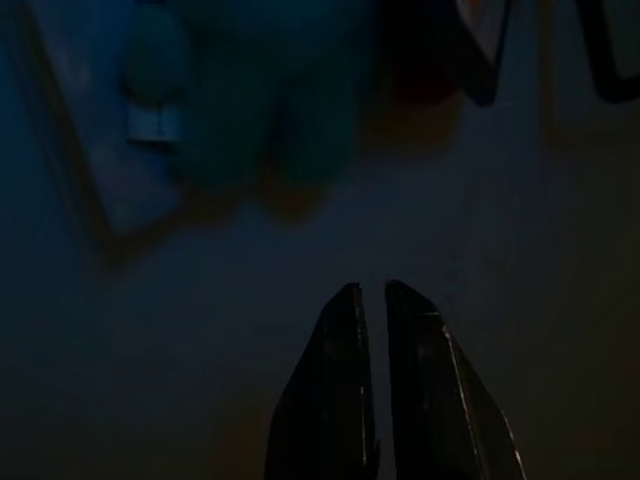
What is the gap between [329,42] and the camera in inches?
6.74

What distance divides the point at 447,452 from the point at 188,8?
14.0 centimetres

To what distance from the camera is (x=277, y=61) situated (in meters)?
0.168

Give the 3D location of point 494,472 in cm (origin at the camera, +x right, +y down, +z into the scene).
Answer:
(2.3, 3.0, 6.8)

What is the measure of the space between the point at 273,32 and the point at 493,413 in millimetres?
127

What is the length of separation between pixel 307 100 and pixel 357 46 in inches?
1.01

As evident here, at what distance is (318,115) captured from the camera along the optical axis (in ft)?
0.607

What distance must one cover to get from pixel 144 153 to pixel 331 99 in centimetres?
6.7

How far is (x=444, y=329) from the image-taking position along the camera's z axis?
0.091 metres

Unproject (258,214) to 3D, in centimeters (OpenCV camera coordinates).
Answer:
(-2.5, -1.1, 21.7)

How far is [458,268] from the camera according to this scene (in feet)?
0.923

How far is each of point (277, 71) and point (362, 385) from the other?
119 millimetres

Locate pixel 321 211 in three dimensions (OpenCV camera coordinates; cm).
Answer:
(0.1, -1.2, 22.9)

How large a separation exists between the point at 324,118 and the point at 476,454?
0.457 feet

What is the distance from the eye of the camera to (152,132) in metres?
0.174

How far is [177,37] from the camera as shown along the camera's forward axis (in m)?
0.158

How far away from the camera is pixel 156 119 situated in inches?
6.80

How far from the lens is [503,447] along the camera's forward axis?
7.3 centimetres
